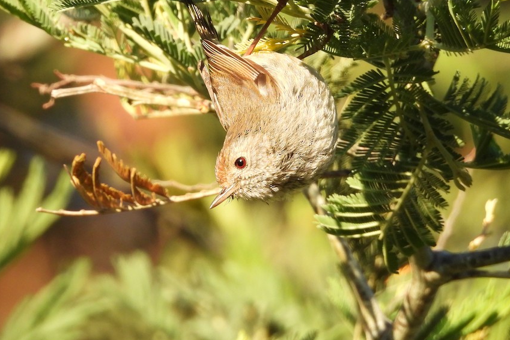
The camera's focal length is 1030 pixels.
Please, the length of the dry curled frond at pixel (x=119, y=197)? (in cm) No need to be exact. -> The maximum extent of the dry curled frond at pixel (x=119, y=197) is roughly 6 centimeters.
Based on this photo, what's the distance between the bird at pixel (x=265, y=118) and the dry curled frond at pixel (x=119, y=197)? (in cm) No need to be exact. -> A string stretched from the bird at pixel (x=265, y=118) to the dry curled frond at pixel (x=119, y=197) would measure 9 centimeters.
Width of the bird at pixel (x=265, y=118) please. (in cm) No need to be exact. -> Width-wise, the bird at pixel (x=265, y=118) comes in at 4 centimeters.
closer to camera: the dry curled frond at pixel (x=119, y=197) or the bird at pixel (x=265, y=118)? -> Between the dry curled frond at pixel (x=119, y=197) and the bird at pixel (x=265, y=118), the lens is nearest to the dry curled frond.
